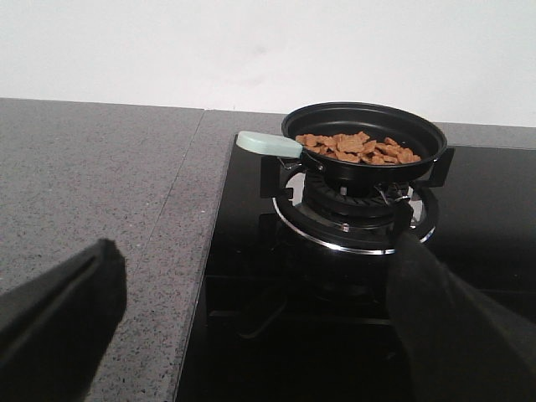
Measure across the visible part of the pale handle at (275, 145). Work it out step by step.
Physical span ≈ 5.7 cm
Edge pixels: (236, 140), (302, 149)
Apparent span = √((302 − 236)² + (149 − 140)²) = 67 px
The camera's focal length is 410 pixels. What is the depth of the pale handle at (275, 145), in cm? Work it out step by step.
Distance = focal length × physical span / apparent span = 410 × 5.7 / 67 = 34.9 cm
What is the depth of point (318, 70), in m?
0.656
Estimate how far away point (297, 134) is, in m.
0.457
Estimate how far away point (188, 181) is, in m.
0.496
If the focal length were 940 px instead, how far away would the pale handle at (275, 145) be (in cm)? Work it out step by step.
Distance = focal length × physical span / apparent span = 940 × 5.7 / 67 = 80.0 cm
